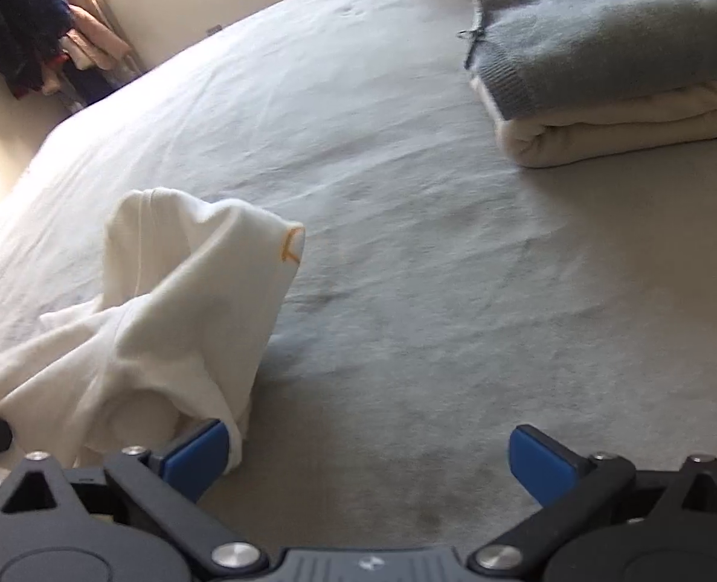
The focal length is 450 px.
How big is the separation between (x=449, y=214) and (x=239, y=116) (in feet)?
1.359

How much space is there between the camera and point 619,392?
17.8cm

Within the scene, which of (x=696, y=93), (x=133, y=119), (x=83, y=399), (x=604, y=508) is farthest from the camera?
(x=133, y=119)

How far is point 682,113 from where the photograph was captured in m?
0.228

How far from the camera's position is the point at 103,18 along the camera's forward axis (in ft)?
6.267

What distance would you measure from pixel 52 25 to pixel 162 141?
6.362 ft

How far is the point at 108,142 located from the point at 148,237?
2.862 ft

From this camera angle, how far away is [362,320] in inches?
10.53

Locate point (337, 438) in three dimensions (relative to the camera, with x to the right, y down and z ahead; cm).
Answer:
(-1.1, 7.5, 22.2)

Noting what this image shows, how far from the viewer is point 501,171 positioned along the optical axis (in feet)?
0.990

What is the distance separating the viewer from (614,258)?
0.732ft

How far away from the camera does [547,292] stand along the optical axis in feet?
0.751

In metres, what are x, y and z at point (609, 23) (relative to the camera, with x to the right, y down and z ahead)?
(0.150, -0.165, 0.206)

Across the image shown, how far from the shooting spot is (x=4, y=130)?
1.770 metres

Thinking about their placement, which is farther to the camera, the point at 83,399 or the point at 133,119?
the point at 133,119

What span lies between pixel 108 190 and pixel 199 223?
0.570 meters

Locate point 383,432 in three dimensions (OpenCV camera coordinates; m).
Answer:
(0.012, 0.070, 0.214)

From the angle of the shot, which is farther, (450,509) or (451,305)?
(451,305)

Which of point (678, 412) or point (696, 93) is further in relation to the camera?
point (696, 93)

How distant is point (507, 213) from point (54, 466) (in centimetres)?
27.2

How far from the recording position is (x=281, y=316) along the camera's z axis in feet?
0.977

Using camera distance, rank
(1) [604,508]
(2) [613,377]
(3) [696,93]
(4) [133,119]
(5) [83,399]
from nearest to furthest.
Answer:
(1) [604,508]
(5) [83,399]
(2) [613,377]
(3) [696,93]
(4) [133,119]

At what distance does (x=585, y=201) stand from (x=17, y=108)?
9.263ft
